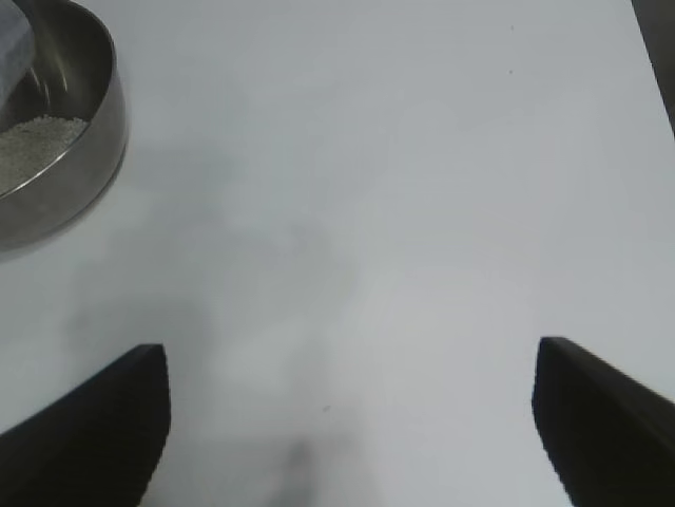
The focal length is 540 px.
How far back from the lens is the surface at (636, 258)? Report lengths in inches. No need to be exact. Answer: 14in
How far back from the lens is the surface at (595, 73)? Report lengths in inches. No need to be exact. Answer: 18in
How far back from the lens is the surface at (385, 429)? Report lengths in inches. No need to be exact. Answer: 12in
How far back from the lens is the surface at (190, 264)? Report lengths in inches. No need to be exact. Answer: 14in
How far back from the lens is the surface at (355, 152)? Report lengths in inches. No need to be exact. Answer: 16in
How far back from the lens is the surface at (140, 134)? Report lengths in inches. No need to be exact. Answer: 17in
